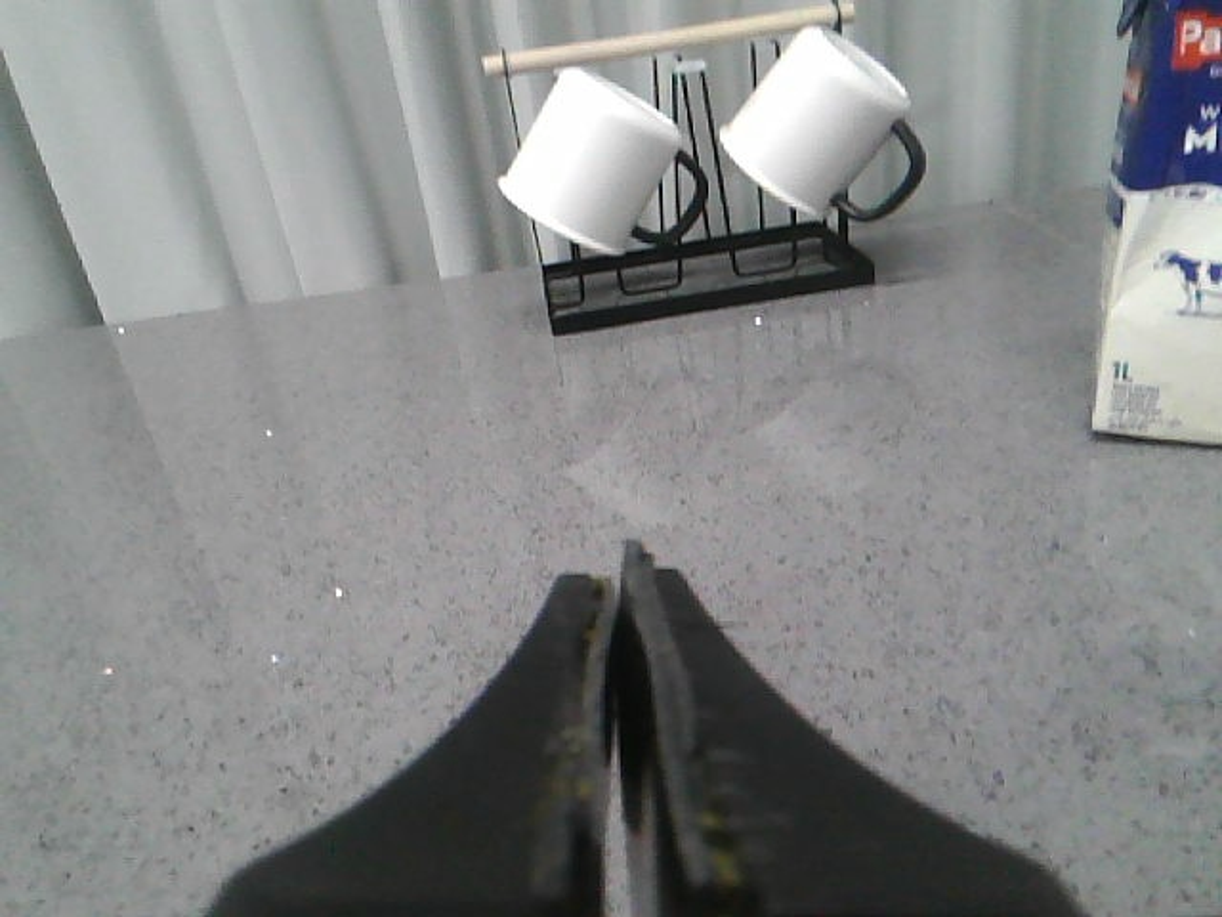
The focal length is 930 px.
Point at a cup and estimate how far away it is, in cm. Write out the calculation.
Location: (816, 119)
Edge pixels: (783, 202), (888, 71)
Apparent span = √((888 − 783)² + (202 − 71)²) = 168 px
True span ≈ 10.2 cm
Distance = focal length × true span ÷ apparent span = 930 × 10.2 ÷ 168 = 56.5 cm
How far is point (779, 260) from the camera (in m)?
0.70
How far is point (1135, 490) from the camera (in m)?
0.38
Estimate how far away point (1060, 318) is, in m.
0.54
